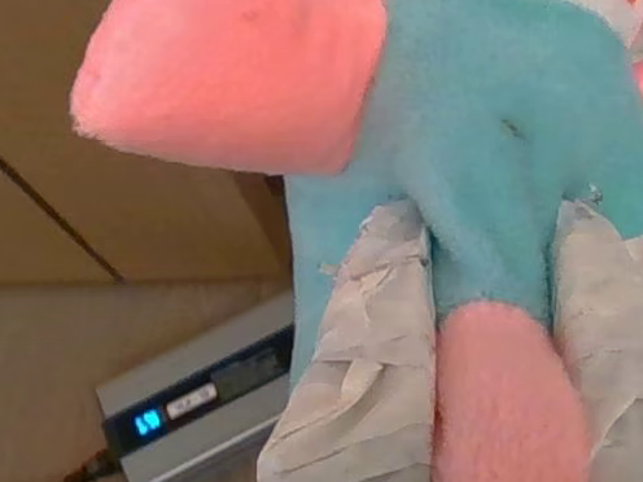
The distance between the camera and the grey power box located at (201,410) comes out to 28 in.
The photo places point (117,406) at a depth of 29 in.
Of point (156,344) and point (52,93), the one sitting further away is point (156,344).
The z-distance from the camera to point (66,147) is 24 in.
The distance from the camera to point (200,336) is 32 in.
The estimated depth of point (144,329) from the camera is 33 in.
